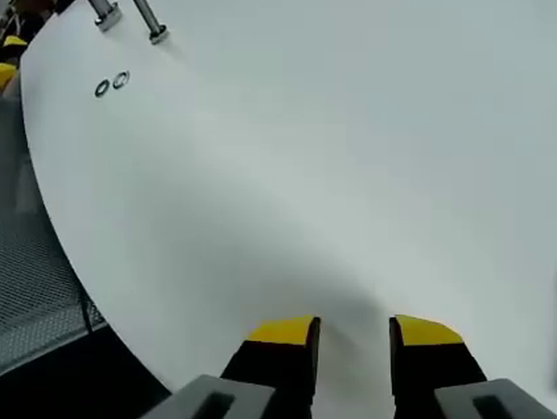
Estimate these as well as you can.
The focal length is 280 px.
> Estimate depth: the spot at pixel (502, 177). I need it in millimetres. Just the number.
135
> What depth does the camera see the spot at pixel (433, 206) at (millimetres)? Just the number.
142
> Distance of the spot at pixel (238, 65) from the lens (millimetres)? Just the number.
187
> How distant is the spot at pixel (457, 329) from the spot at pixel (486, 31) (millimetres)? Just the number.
252
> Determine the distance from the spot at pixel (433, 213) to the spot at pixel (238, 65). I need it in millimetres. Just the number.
170
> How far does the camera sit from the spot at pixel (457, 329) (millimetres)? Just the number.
124
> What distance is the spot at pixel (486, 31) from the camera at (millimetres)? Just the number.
159
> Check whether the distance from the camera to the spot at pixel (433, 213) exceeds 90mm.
Yes
